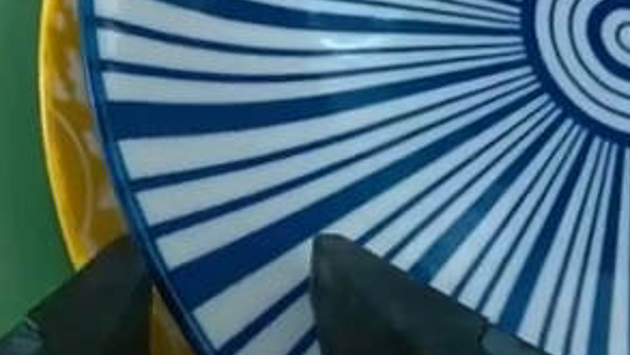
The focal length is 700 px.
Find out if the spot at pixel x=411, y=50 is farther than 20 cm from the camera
no
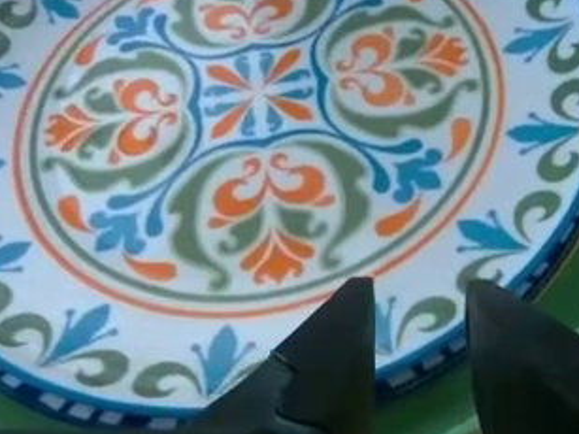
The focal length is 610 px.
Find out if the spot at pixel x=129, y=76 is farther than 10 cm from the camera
yes
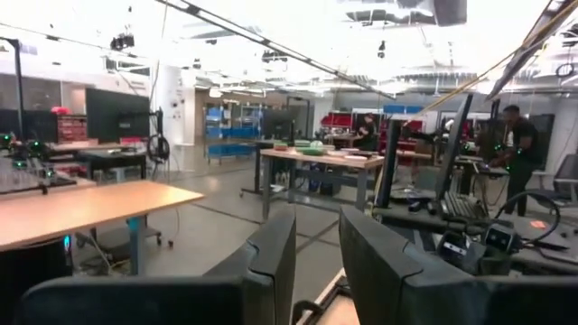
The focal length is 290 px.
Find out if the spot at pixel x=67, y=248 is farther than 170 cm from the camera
yes
